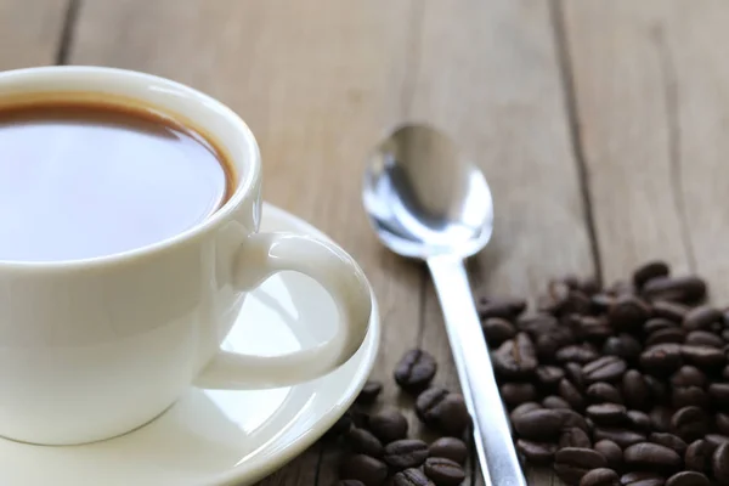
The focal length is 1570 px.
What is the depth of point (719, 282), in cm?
38.0
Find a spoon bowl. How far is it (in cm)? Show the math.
Position in the image: (427, 196)
Opposite edges: (380, 143), (475, 253)
Apparent span = sqrt((475 - 380)^2 + (253 - 143)^2) = 145 px
Physical span ≈ 3.5 cm
Depth = focal length * physical span / apparent span = 1570 * 3.5 / 145 = 37.9 cm
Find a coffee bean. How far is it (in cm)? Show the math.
Position in the image: (676, 289)
Opposite edges: (642, 289), (705, 289)
Apparent span = 705 - 642 = 63 px
Physical span ≈ 1.5 cm
Depth = focal length * physical span / apparent span = 1570 * 1.5 / 63 = 37.4 cm
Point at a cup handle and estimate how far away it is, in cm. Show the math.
Position in the image: (329, 278)
Opposite edges: (248, 386), (335, 246)
Apparent span = sqrt((335 - 248)^2 + (386 - 246)^2) = 165 px
Physical span ≈ 3.1 cm
Depth = focal length * physical span / apparent span = 1570 * 3.1 / 165 = 29.5 cm
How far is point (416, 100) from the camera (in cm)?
44.6
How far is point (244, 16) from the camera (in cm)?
47.4
